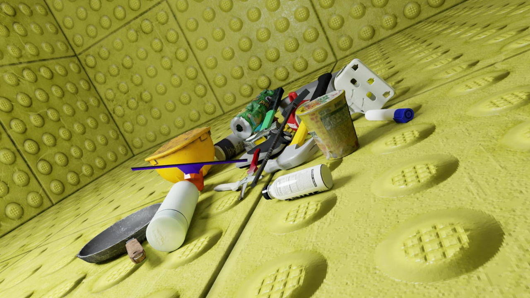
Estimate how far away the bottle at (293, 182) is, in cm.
60.3
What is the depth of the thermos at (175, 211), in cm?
74.5
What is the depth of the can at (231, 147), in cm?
119.8
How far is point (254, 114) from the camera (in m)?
1.15
